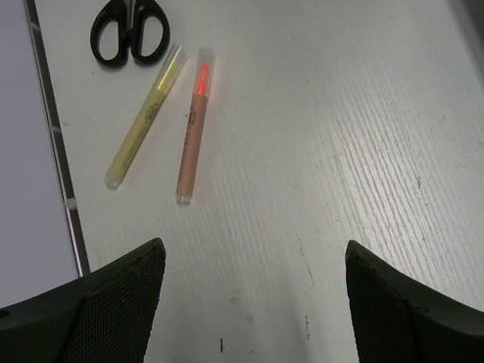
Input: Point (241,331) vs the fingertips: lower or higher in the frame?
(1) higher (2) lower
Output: (2) lower
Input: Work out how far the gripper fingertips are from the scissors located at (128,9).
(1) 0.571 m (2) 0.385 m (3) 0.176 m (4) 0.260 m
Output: (4) 0.260 m
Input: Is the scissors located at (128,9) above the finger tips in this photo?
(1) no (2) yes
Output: (2) yes
